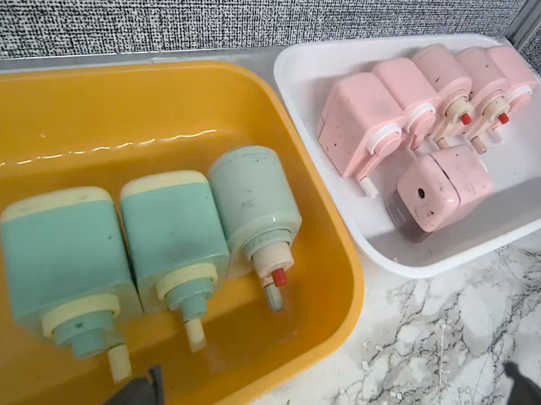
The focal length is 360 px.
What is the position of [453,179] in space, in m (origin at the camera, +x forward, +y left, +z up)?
(0.286, -0.158, 0.019)

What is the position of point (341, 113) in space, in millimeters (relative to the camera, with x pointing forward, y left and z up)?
(328, -69, 78)

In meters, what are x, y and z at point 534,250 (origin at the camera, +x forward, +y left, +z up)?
(0.359, -0.292, -0.050)

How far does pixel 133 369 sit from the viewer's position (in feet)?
0.849

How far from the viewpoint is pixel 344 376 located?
0.272m

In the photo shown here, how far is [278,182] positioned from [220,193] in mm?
39

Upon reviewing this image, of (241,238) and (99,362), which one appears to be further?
(99,362)

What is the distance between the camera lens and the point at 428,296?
313mm

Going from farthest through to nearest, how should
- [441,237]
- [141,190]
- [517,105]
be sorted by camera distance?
[517,105] > [441,237] > [141,190]

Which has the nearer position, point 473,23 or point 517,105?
point 517,105

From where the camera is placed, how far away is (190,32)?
446 millimetres

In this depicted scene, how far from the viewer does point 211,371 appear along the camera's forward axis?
26.1 centimetres

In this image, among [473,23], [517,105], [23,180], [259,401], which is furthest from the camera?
[473,23]

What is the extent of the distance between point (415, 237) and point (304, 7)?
12.73 inches

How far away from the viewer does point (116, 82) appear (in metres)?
0.302

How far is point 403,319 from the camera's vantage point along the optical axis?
300 millimetres

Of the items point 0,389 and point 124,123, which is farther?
point 124,123

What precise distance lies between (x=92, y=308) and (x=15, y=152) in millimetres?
174

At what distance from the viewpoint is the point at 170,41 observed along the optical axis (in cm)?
44.6

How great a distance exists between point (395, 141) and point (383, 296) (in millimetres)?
131

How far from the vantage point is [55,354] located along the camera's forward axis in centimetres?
25.7

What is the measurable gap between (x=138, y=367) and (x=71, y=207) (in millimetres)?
111

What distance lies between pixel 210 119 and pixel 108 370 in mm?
208
